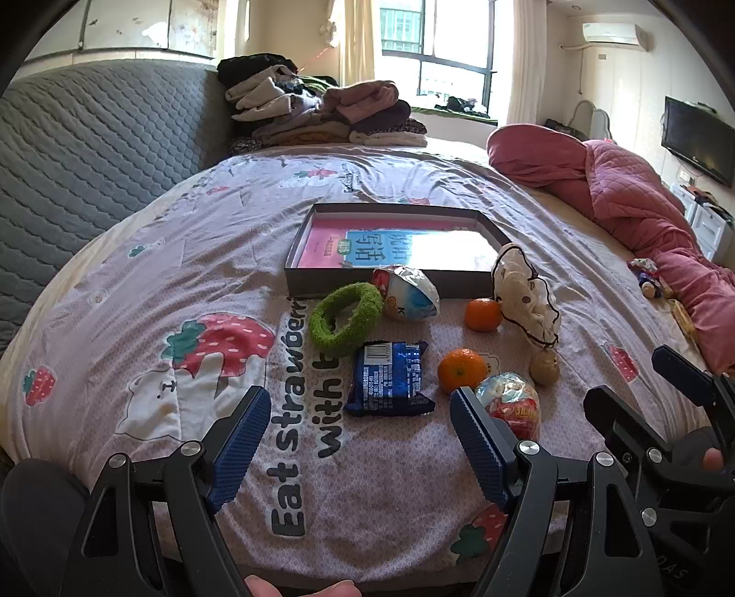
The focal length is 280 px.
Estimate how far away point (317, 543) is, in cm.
13.7
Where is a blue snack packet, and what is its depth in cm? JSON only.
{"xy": [386, 376], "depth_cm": 20.8}
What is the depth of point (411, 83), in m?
2.539
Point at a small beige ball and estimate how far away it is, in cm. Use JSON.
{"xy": [545, 363], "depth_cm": 21.1}
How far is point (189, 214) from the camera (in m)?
0.500
